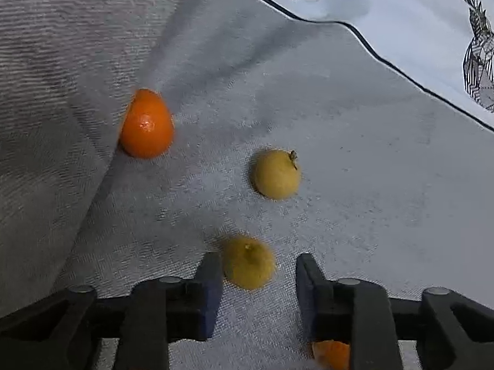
The yellow fruit at (276, 176) has a width of 29 mm.
The yellow fruit at (276, 176) has a depth from the camera of 233 mm.
